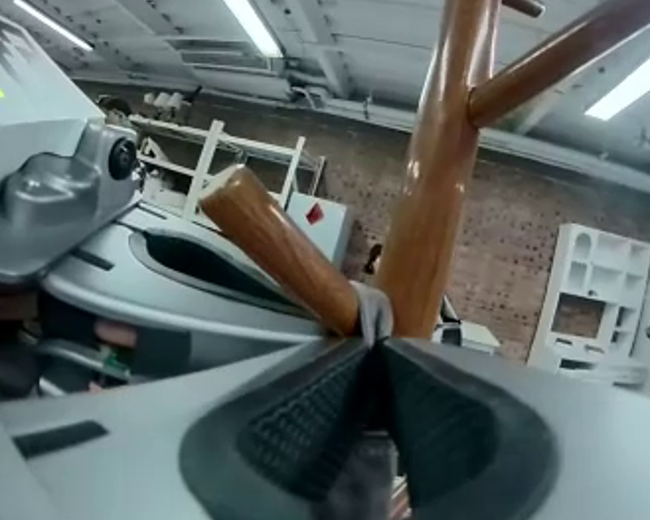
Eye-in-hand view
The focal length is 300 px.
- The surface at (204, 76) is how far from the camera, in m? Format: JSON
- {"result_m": 2.95}
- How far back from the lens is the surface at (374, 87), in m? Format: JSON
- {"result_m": 2.59}
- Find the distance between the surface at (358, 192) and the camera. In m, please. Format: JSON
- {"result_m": 2.87}
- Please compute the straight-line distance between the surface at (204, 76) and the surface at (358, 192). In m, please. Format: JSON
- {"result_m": 2.26}
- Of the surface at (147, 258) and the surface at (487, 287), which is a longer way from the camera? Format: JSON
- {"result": "surface at (487, 287)"}
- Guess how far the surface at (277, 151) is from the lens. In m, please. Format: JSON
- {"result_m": 2.53}
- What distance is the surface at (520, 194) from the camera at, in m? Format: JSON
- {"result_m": 2.42}
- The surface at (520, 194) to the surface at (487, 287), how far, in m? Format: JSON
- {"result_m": 0.97}
